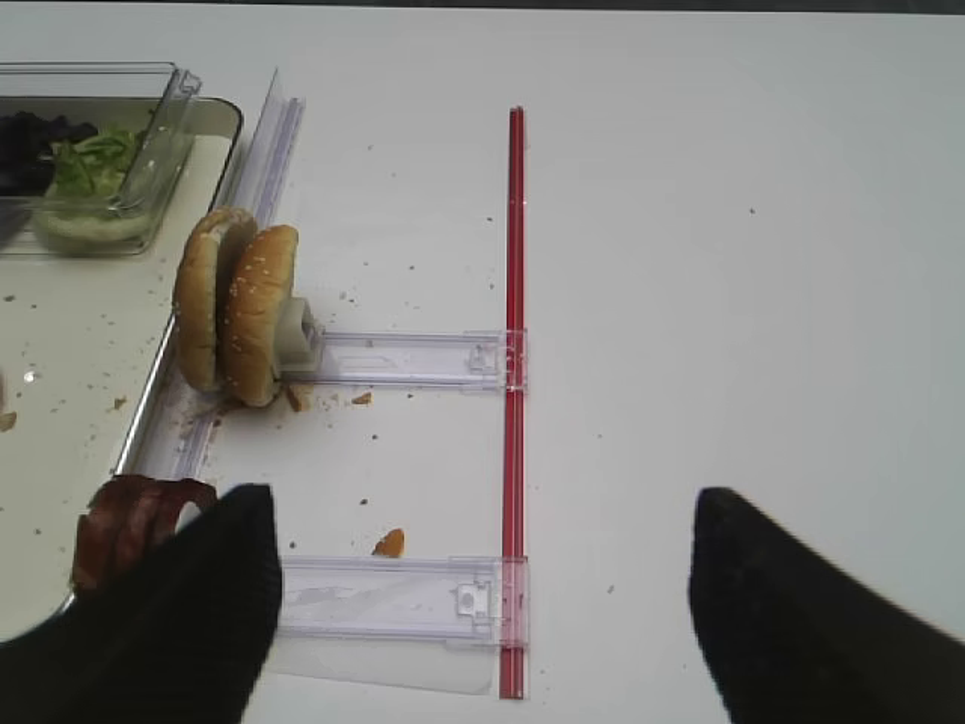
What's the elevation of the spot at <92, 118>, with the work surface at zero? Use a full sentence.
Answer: Measured up from the work surface, the spot at <92, 118> is at 2.3 centimetres.
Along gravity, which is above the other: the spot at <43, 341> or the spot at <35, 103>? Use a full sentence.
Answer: Of the spot at <43, 341> and the spot at <35, 103>, the spot at <35, 103> is higher.
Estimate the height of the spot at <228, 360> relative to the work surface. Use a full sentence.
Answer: The spot at <228, 360> is 5.4 centimetres above the work surface.
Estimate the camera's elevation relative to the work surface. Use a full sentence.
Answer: The lens's height over the work surface is 33.7 centimetres.
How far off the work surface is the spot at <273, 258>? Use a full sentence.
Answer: Measured up from the work surface, the spot at <273, 258> is at 8.0 centimetres.
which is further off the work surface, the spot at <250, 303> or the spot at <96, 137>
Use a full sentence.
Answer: Of the spot at <250, 303> and the spot at <96, 137>, the spot at <250, 303> is higher.
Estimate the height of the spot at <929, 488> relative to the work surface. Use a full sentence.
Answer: Measured up from the work surface, the spot at <929, 488> is at 0.0 centimetres.
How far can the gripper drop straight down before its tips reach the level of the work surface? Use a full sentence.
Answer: The tool tip's height over the work surface is 22.2 centimetres.
